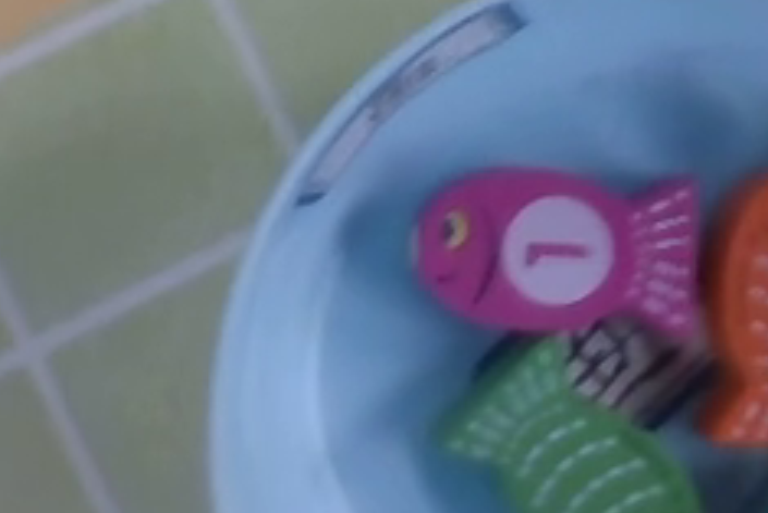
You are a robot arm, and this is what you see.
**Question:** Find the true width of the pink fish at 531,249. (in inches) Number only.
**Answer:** 0.9

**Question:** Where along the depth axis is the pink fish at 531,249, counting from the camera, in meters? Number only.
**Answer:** 0.278

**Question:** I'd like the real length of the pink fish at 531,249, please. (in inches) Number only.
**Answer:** 1.5

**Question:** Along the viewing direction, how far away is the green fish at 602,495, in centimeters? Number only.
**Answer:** 27.6

